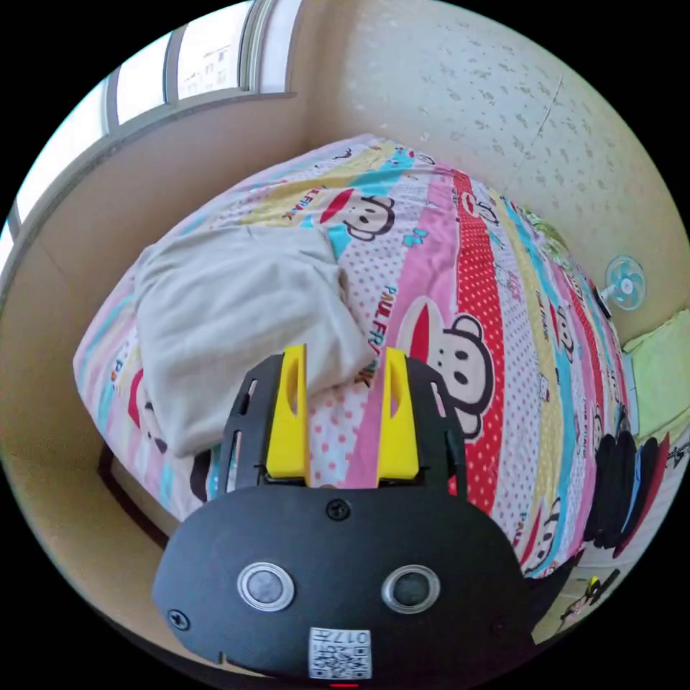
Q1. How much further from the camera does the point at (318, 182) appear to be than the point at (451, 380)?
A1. 0.130 meters

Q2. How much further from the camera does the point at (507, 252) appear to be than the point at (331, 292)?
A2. 0.190 meters

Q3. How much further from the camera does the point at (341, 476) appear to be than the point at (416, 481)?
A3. 0.135 meters

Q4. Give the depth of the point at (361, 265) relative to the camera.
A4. 0.324 meters

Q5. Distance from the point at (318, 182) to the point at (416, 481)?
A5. 0.578 meters

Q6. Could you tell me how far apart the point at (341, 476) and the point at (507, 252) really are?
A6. 0.695 meters

